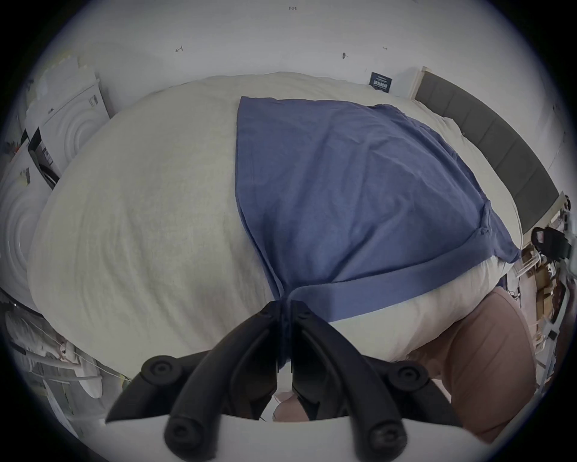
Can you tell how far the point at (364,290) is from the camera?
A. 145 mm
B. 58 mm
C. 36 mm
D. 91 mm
A.
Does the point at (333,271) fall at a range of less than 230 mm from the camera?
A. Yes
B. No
A.
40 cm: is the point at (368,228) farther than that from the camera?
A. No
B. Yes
A.
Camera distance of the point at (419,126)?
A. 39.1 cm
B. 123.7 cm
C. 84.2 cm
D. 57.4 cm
A.
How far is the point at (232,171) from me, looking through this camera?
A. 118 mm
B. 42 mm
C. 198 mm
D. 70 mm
C.
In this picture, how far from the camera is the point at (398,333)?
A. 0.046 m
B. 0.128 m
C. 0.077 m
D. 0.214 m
B.
